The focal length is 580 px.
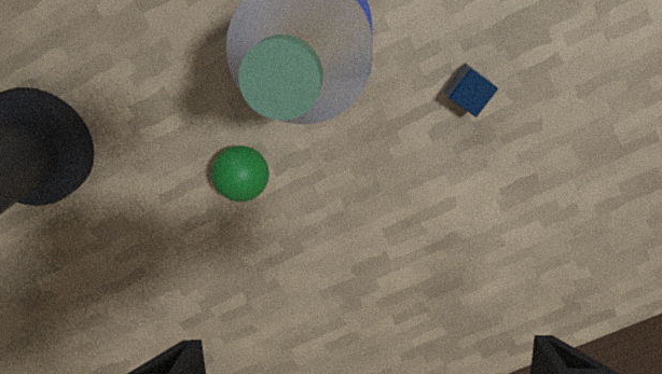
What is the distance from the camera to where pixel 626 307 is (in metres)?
0.49

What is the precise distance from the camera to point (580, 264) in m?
0.48

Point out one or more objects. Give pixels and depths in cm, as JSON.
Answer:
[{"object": "bottle", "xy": [290, 61], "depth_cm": 21.0}, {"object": "ball", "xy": [239, 174], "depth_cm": 42.1}, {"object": "cube", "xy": [470, 89], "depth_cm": 40.4}]

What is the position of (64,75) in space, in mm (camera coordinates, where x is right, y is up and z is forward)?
(-199, 83, 446)

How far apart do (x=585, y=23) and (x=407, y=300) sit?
0.26 m

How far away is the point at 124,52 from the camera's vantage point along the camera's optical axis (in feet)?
1.43

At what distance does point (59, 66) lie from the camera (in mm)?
443

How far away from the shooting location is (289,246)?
0.49 m

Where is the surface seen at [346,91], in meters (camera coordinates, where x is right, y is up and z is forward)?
(0.007, 0.044, 0.264)

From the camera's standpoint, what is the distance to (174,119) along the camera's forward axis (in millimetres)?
452

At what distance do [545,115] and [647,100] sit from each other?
7.7cm

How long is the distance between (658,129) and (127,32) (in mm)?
406

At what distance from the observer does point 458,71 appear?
423 millimetres

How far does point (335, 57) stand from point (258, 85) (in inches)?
1.75

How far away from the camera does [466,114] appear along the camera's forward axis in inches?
17.18
